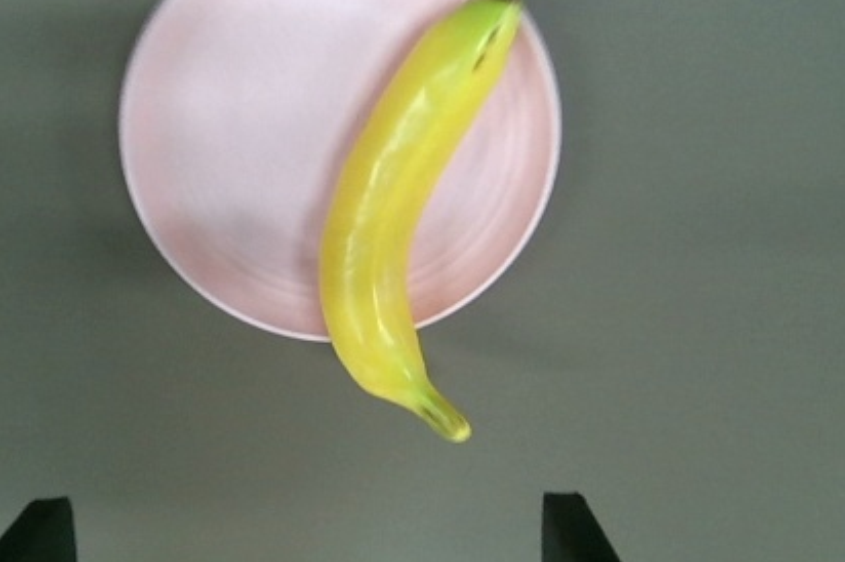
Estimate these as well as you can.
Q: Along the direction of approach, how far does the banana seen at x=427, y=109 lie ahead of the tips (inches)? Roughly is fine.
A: Roughly 7 in.
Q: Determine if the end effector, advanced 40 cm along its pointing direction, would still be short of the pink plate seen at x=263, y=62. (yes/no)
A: no
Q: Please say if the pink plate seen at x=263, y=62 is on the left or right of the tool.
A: For the pink plate seen at x=263, y=62, it's left.
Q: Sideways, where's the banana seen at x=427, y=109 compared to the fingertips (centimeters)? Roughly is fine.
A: About 4 cm right.
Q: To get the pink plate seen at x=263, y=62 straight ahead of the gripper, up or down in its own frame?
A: It's up in the gripper's frame.
